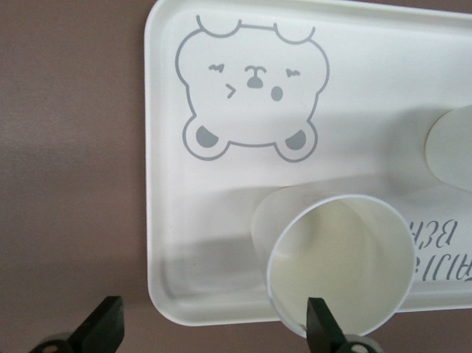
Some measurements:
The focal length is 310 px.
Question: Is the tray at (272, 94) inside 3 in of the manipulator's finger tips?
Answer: no

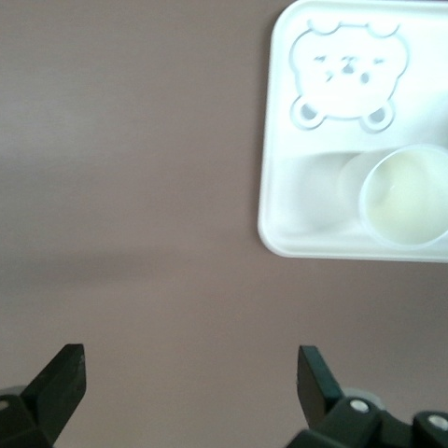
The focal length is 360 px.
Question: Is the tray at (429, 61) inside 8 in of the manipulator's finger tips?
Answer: no

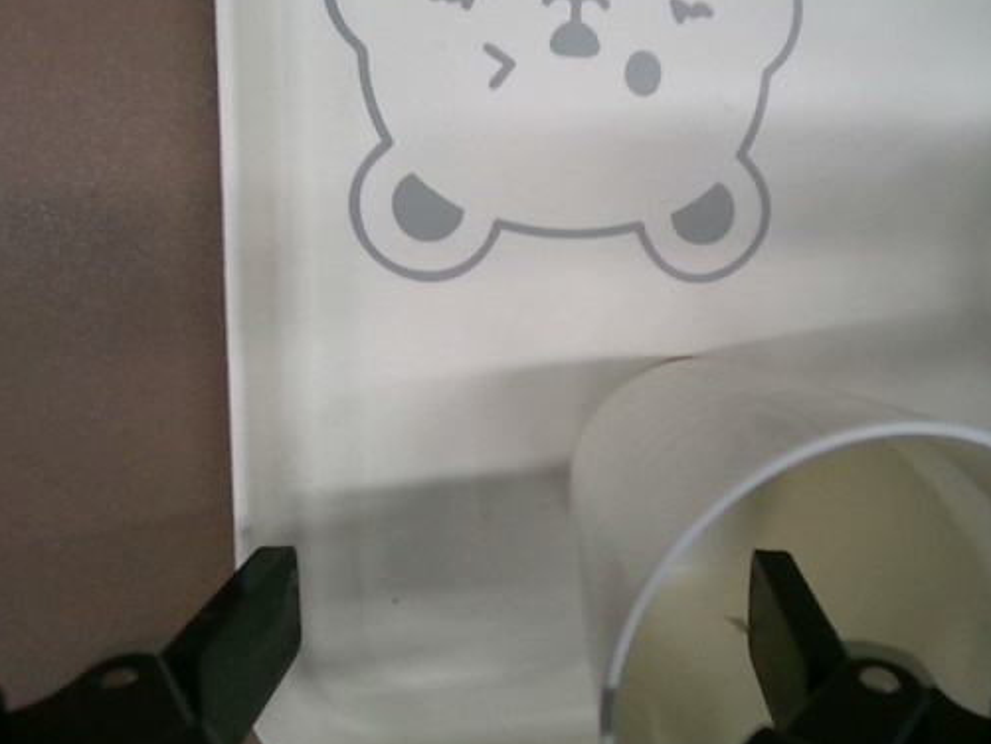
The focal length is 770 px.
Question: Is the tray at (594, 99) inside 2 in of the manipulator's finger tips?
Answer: no

